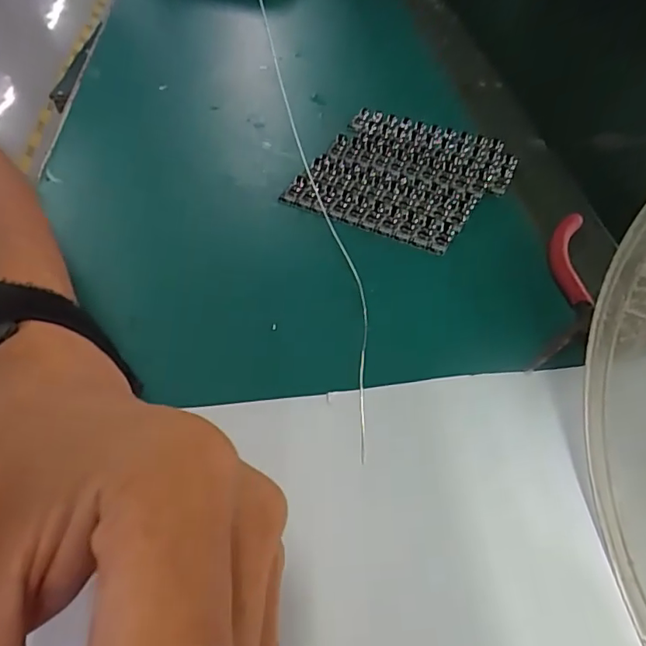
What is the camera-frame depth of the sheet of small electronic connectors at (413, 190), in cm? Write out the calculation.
Edge pixels: (280, 200), (517, 158)
Real size across the view: about 15.4 cm
Apparent size = sqrt((517 - 280)^2 + (200 - 158)^2) = 241 px
Focal length: about 550 px
Distance = focal length * real size / apparent size = 550 * 15.4 / 241 = 35.1 cm
